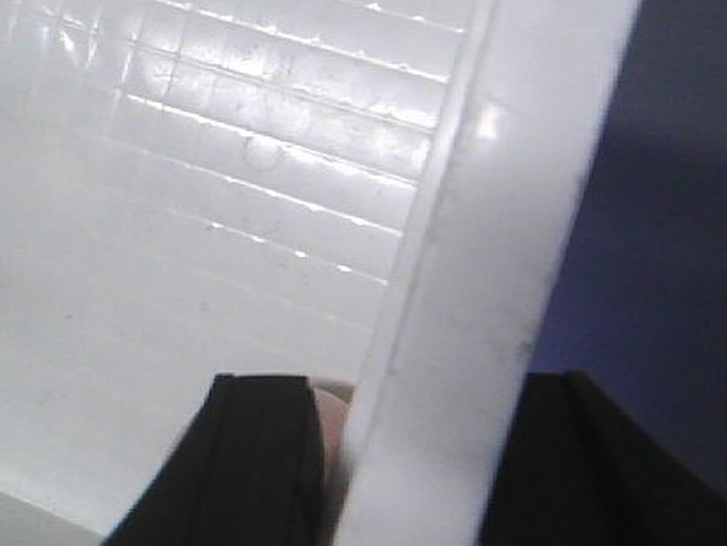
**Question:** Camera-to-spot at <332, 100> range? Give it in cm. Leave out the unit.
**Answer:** 32.3

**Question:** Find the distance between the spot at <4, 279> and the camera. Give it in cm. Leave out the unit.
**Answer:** 35.5

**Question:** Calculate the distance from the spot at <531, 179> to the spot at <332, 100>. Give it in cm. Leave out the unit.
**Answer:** 24.5

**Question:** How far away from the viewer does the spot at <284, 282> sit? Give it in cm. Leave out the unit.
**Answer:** 33.0

